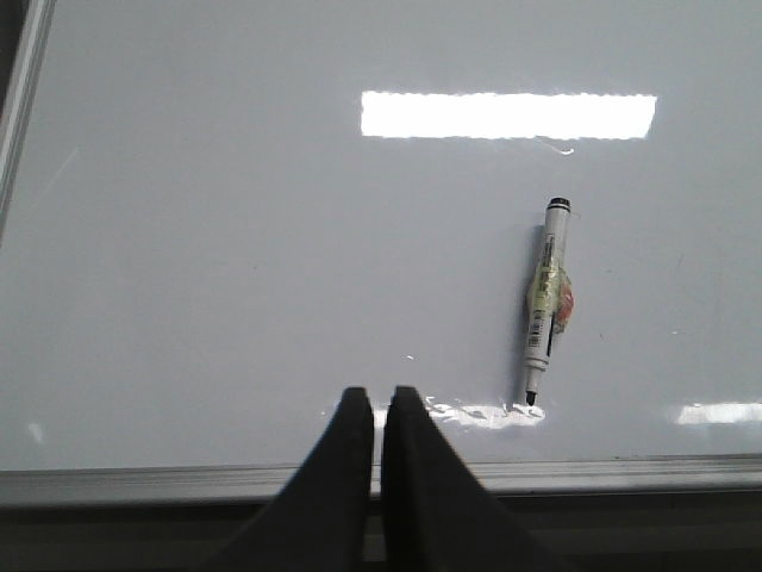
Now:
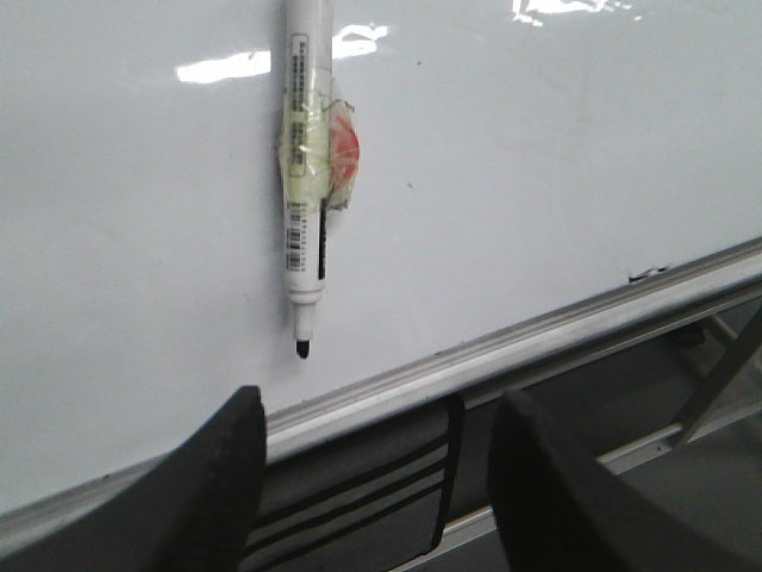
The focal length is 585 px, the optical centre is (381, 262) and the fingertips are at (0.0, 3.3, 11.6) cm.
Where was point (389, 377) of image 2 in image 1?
[581, 462]
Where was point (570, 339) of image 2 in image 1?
[723, 478]
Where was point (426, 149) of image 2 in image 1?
[613, 317]
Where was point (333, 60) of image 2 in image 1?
[565, 252]
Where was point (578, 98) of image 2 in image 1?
[713, 309]
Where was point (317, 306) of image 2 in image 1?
[543, 374]
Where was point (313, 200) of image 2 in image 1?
[549, 310]
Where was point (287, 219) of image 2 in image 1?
[532, 319]
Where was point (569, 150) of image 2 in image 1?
[709, 341]
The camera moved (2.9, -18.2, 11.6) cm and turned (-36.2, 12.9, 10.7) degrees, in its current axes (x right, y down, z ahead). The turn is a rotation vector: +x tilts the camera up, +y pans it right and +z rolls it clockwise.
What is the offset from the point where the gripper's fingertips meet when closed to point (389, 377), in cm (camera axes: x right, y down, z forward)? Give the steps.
Same point in image 1: (581, 462)
Lens distortion: small
Without the rotation = (581, 462) rotated by (36.2, -12.9, -10.7) degrees = (437, 52)
Shift in y = 52 - 377 = -325 px
Pixels from centre = 52 - 262 = -210 px
Depth = (focal length · move down - pixels from centre · move ahead) / shift = (585 · (-18.2) - (-210) · 11.6) / (-325) = (-10647 - (-2436)) / (-325) = -8211 / (-325) = 25.3 cm
Right of the camera = (x - centre x) · depth / focal length = (389 - 381) · 25.3 / 585 = 0.3 cm
Down from the camera = (y - centre y) · depth / focal length = (377 - 262) · 25.3 / 585 = 5.0 cm
From the fingertips = (right, down, depth) - fingertips = (0.3, 5.0, 25.3) - (0.0, 3.3, 11.6) = (0.3, 1.7, 13.7) cm
Between the fingers? no
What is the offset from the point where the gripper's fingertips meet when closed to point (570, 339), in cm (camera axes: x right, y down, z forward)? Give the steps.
Same point in image 1: (723, 478)
Lens distortion: small
Without the rotation = (723, 478) rotated by (36.2, -12.9, -10.7) degrees = (560, 43)
Shift in y = 43 - 339 = -296 px
Pixels from centre = 43 - 262 = -219 px
Depth = (focal length · move down - pixels from centre · move ahead) / shift = (585 · (-18.2) - (-219) · 11.6) / (-296) = (-10647 - (-2540.4)) / (-296) = -8106.6 / (-296) = 27.4 cm
Right of the camera = (x - centre x) · depth / focal length = (570 - 381) · 27.4 / 585 = 8.9 cm
Down from the camera = (y - centre y) · depth / focal length = (339 - 262) · 27.4 / 585 = 3.6 cm
From the fingertips = (right, down, depth) - fingertips = (8.9, 3.6, 27.4) - (0.0, 3.3, 11.6) = (8.9, 0.3, 15.8) cm
Between the fingers? no
